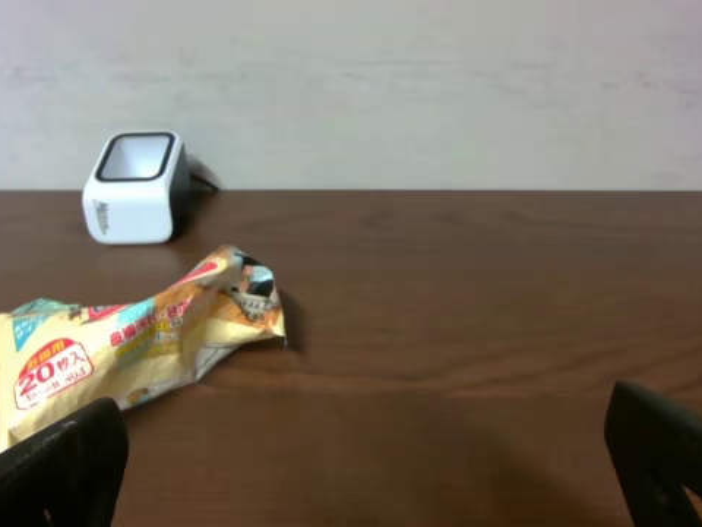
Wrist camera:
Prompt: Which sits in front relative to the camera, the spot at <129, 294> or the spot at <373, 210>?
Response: The spot at <129, 294> is the nearer one.

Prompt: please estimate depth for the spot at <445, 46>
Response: 0.518 metres.

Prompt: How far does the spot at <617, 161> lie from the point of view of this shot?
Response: It's 0.581 metres away.

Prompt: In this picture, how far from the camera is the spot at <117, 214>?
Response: Close to 0.471 metres.

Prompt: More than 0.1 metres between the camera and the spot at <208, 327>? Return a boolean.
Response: True

